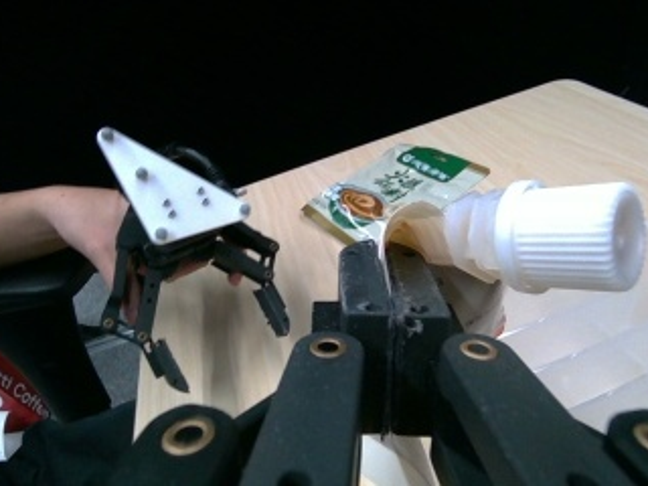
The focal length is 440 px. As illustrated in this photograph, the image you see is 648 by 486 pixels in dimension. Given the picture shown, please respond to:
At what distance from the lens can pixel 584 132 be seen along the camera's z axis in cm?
49.7

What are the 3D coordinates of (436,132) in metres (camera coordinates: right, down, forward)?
(0.148, -0.145, 0.574)

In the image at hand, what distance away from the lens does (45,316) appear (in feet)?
1.413

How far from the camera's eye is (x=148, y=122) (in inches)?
32.95

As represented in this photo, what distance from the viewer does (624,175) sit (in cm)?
42.4

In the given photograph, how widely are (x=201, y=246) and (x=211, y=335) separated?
10.7 cm

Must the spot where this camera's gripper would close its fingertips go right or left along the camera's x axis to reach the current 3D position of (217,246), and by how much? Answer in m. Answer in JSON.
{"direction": "left", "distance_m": 0.088}

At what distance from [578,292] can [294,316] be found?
21.7 centimetres

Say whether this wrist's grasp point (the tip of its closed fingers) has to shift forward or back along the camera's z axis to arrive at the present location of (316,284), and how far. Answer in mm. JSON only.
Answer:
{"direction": "forward", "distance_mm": 293}

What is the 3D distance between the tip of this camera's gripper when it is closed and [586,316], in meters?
0.221

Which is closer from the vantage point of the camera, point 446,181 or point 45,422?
point 45,422

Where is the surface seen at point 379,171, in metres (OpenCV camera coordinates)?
(0.065, -0.083, 0.508)

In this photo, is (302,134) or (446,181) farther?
(302,134)

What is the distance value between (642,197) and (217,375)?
406 mm

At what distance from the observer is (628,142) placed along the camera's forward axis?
463 mm

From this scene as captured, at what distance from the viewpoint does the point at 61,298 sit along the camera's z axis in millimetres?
401

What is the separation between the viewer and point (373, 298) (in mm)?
84

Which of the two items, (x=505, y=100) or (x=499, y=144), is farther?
(x=505, y=100)

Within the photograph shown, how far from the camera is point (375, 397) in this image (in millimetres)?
80

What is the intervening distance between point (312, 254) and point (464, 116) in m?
0.312

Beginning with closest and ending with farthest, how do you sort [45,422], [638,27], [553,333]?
[553,333]
[45,422]
[638,27]

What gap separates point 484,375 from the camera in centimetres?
6.3

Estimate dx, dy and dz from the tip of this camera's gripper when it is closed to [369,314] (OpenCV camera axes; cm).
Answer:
(-0.3, 0.6, -3.4)

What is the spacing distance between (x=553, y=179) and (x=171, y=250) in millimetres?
375

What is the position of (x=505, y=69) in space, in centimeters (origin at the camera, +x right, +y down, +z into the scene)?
(43.6, -41.6, 104.4)

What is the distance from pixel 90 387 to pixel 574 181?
1.872ft

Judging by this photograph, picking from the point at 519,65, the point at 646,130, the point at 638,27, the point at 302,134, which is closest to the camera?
the point at 646,130
